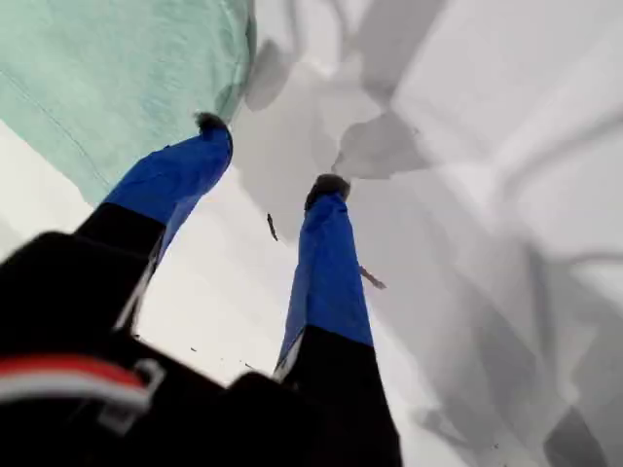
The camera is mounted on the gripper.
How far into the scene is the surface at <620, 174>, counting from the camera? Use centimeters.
Estimated at 14.1 cm.
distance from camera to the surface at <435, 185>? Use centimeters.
About 17.1 cm.
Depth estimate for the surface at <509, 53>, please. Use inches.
I'd estimate 5.5 in.
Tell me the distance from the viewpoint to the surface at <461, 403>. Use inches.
The surface at <461, 403> sits about 8.2 in away.
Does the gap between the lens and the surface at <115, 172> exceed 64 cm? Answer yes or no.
no
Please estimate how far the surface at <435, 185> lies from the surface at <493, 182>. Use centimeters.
approx 1.9 cm
